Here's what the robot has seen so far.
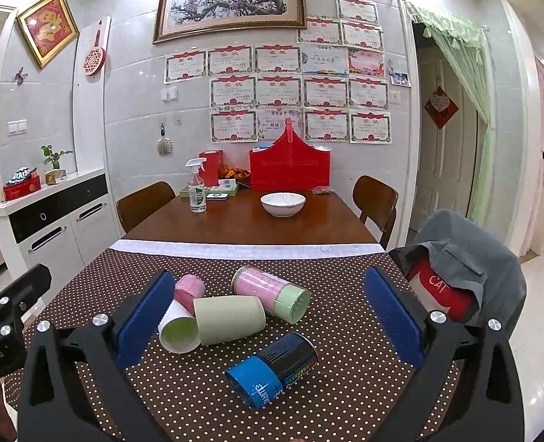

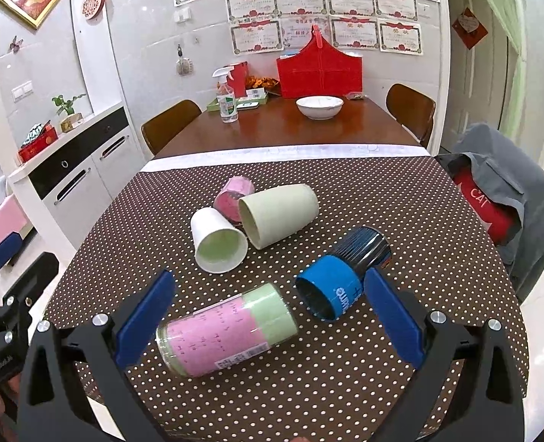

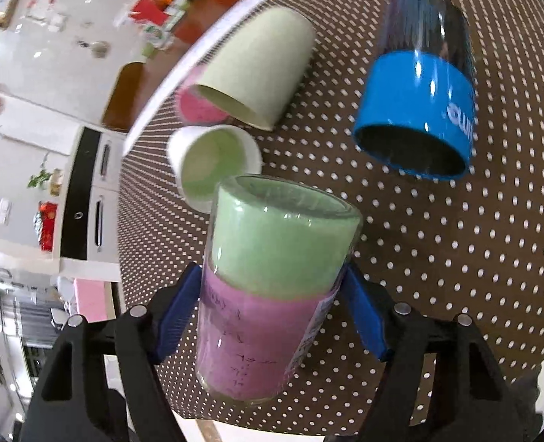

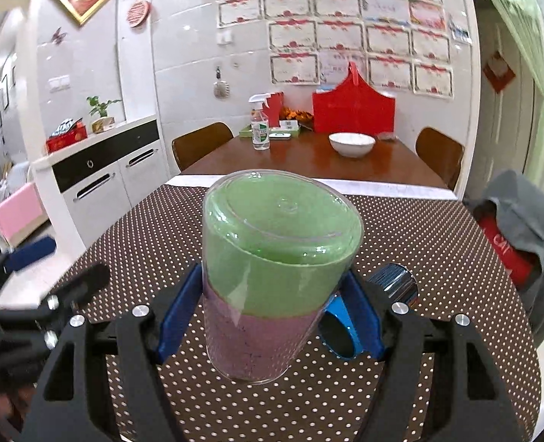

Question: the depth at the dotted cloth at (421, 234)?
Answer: around 379 mm

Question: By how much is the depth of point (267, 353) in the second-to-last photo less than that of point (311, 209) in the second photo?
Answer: 240 mm

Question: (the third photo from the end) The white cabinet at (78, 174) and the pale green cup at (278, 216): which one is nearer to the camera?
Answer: the pale green cup

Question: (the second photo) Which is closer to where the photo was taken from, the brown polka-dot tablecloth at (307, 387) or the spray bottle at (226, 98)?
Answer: the brown polka-dot tablecloth

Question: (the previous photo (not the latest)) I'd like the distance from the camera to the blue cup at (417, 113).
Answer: around 79 mm

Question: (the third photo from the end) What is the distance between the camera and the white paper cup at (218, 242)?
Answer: around 331 mm

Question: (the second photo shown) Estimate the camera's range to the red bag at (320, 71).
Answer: around 926 mm

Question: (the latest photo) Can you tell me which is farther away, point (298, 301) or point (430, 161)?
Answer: point (430, 161)

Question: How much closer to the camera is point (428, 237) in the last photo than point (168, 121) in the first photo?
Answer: 898 mm

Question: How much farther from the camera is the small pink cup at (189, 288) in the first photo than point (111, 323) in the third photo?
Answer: 316 mm

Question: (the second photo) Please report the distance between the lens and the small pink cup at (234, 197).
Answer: around 363 mm

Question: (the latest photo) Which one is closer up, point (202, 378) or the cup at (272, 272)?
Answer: the cup at (272, 272)

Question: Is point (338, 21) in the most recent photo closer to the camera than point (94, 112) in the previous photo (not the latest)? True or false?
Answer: true

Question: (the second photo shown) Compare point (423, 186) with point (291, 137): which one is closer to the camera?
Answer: point (423, 186)

